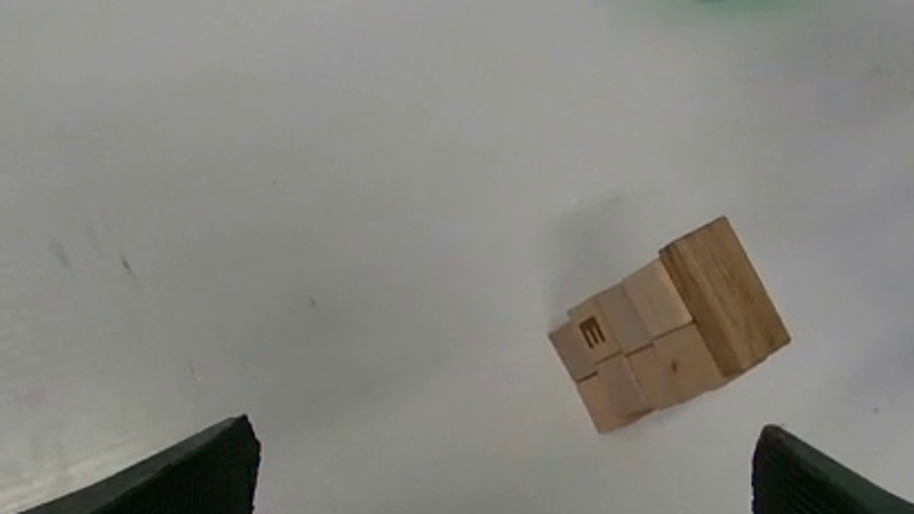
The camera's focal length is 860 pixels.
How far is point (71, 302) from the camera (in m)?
0.38
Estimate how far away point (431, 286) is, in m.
0.44
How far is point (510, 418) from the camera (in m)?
0.44
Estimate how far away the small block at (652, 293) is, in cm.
36.1
